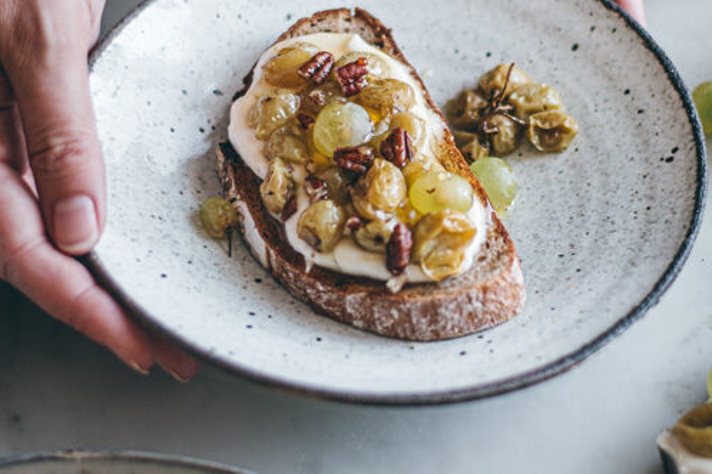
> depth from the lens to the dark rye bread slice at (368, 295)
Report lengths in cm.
roughly 53.3 cm
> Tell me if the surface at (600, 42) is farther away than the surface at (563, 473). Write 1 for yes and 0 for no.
1
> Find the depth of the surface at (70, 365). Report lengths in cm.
roughly 55.7 cm
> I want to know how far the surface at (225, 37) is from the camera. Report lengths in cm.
roughly 61.4 cm
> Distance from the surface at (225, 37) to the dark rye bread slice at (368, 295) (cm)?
roughly 14.1 cm
